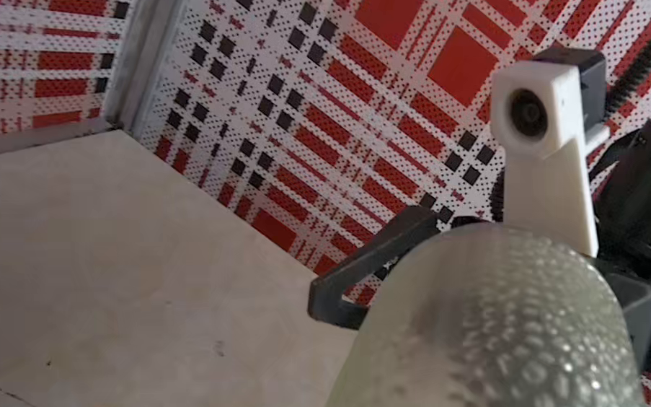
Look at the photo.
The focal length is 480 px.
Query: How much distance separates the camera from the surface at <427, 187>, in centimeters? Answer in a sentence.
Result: It's about 68.6 cm away.
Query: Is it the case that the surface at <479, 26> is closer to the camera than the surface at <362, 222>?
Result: yes
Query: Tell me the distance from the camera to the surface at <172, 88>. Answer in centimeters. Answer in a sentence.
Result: Its depth is about 81.4 cm.
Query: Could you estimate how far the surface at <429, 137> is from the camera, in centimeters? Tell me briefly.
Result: Around 66.6 cm.
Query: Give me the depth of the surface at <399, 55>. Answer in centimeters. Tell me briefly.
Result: Looks like 65.5 cm.
